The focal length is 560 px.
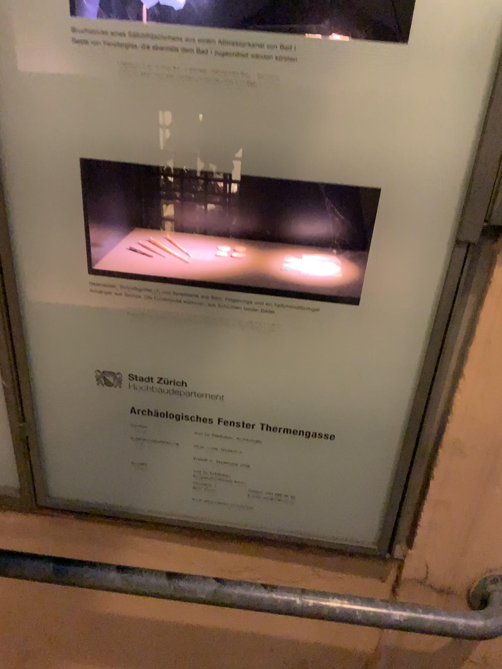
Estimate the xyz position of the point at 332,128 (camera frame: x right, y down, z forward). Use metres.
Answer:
(0.09, -0.23, 0.63)

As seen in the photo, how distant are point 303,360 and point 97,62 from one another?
450mm

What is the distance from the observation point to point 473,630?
87 centimetres

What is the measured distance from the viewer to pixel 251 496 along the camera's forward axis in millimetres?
904

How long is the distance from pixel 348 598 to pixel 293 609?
0.38ft

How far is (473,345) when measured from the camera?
0.74 metres

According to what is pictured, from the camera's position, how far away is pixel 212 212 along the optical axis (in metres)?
0.93

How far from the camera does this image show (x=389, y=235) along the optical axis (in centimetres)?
68

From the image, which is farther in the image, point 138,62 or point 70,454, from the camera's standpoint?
point 70,454

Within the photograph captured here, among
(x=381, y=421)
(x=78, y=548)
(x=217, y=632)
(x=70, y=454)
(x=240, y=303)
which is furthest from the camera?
(x=217, y=632)

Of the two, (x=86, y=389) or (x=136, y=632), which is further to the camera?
(x=136, y=632)

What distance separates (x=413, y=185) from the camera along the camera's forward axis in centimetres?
65

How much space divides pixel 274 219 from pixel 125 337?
0.32 m

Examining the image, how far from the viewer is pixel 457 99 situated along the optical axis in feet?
1.98

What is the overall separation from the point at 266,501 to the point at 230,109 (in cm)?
60

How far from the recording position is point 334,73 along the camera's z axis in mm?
606

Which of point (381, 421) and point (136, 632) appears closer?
point (381, 421)

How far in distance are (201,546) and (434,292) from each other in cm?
60

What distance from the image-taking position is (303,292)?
29.3 inches

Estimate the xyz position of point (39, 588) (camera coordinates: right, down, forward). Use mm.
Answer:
(-405, 502, 1071)

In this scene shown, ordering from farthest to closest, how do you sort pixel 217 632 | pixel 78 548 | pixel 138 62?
pixel 217 632 → pixel 78 548 → pixel 138 62

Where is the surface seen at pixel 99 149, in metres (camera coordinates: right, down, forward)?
(-0.18, -0.22, 0.67)

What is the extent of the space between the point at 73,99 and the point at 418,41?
389 millimetres
